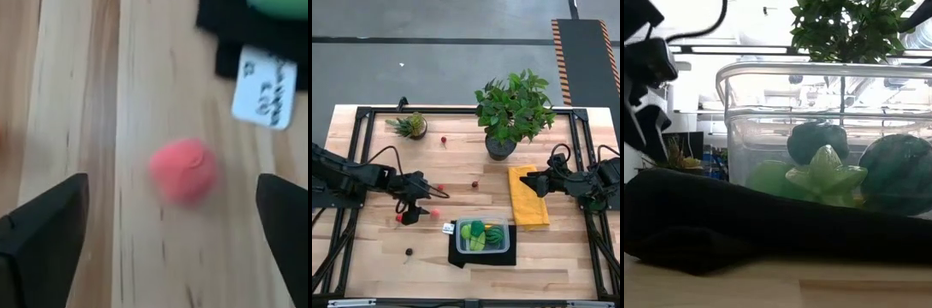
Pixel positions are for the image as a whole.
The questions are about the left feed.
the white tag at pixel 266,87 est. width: 1.4 inches.
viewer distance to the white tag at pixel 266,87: 7.7 inches.
